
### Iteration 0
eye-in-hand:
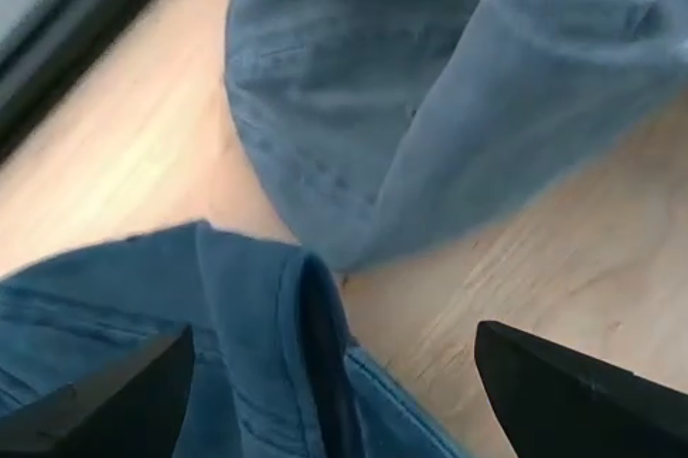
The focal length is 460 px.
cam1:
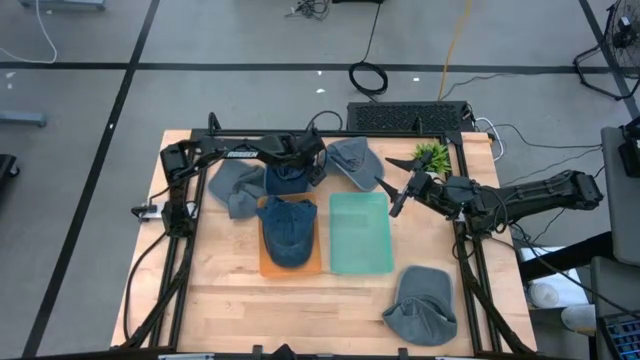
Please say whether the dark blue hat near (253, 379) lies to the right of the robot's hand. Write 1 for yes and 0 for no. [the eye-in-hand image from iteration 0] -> 0

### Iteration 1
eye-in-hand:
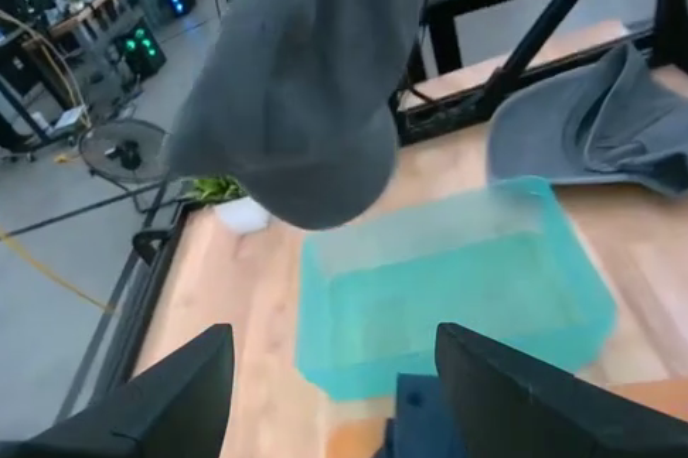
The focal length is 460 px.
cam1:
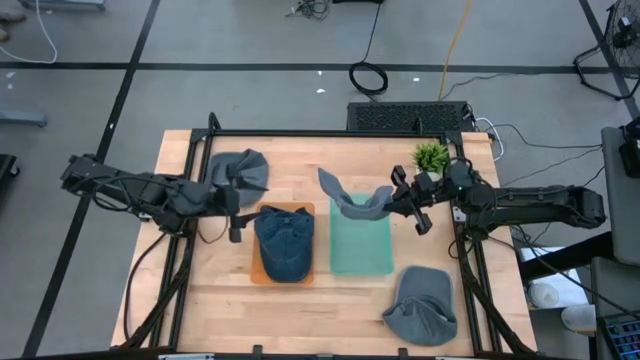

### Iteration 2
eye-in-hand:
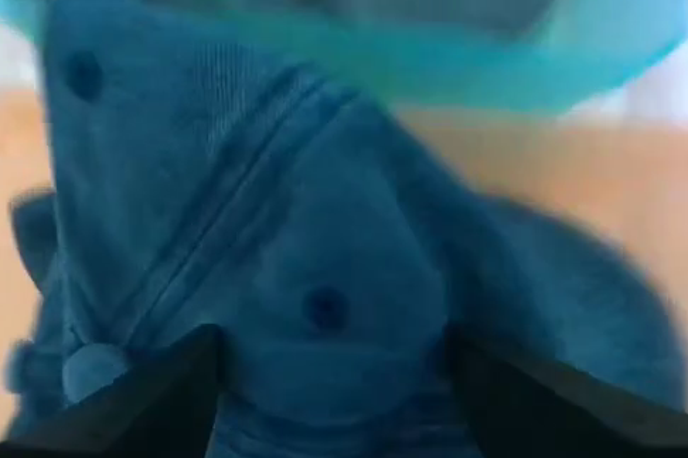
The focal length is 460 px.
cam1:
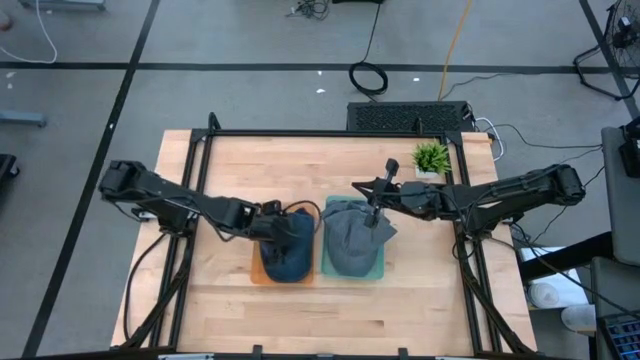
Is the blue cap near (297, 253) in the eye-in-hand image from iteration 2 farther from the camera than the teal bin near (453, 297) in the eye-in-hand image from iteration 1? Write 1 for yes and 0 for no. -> 0
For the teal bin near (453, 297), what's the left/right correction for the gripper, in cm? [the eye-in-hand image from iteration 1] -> 15.9 cm right
